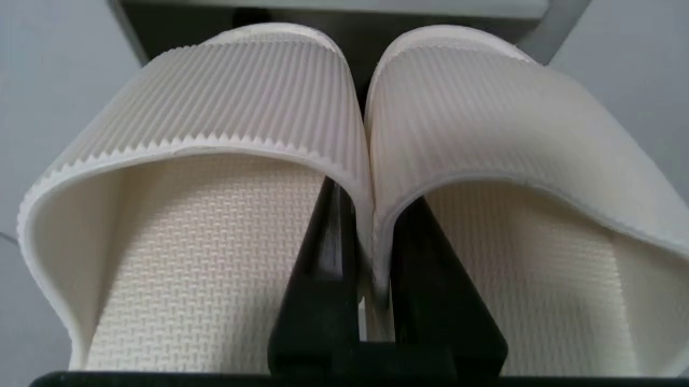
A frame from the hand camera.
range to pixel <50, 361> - 66.3 cm
